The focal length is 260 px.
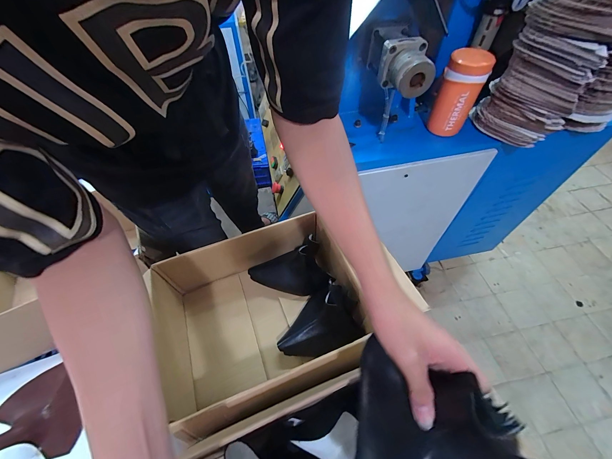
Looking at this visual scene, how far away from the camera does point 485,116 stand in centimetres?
80.9

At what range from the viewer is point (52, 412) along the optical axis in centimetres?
52.6

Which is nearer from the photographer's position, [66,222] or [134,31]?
[134,31]

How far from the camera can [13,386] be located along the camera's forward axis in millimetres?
589

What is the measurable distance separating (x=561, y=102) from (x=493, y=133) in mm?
160

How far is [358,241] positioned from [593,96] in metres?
1.00

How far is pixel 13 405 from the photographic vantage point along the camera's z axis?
558 millimetres

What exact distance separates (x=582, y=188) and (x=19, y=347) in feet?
10.81

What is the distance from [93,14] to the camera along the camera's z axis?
0.582 feet

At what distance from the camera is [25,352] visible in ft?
2.26

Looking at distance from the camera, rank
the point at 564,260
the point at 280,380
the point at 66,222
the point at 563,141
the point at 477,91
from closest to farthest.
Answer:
the point at 66,222, the point at 280,380, the point at 477,91, the point at 563,141, the point at 564,260

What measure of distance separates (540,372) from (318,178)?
1.63m

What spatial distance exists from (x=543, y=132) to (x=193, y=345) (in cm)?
110.4

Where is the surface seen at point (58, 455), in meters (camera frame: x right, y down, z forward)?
(-0.490, 0.447, 0.509)

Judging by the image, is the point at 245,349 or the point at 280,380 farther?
the point at 245,349

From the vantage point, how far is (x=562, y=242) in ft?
5.64

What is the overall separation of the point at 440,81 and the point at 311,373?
2.860ft

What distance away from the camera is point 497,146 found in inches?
32.54

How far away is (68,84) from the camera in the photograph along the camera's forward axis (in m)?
0.21

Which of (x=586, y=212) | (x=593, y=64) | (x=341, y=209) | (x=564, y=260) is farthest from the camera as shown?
(x=586, y=212)

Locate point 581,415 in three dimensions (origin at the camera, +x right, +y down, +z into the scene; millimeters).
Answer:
(1180, 795, 1101)

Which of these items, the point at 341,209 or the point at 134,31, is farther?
the point at 341,209

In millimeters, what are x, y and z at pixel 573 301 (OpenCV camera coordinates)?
(1513, 405, 1456)
